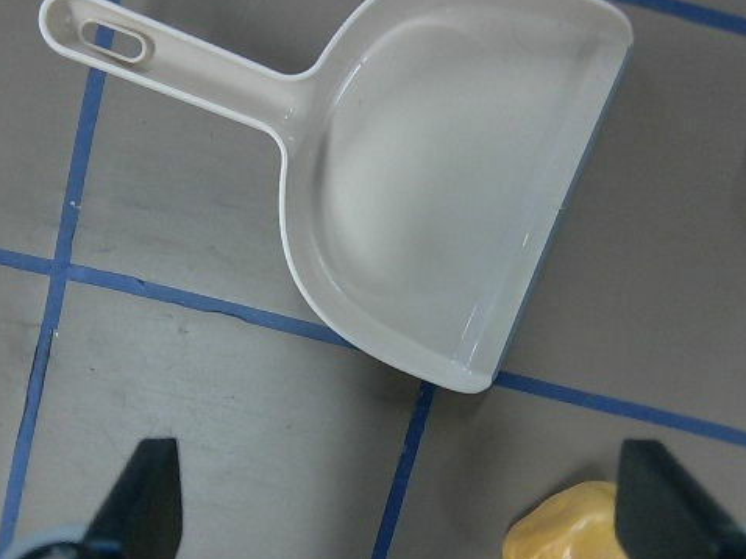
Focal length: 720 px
(1) How much jaw opening does the handle seen at x=89, y=28 require? Measure in centimeters.
Solution: roughly 3.6cm
(2) What's the physical length of the handle seen at x=89, y=28? Measure in centimeters.
Solution: Around 15.3cm, longest side.
(3) Depth of the handle seen at x=89, y=28 from the viewer? Measure in centimeters.
Solution: 42.1cm.
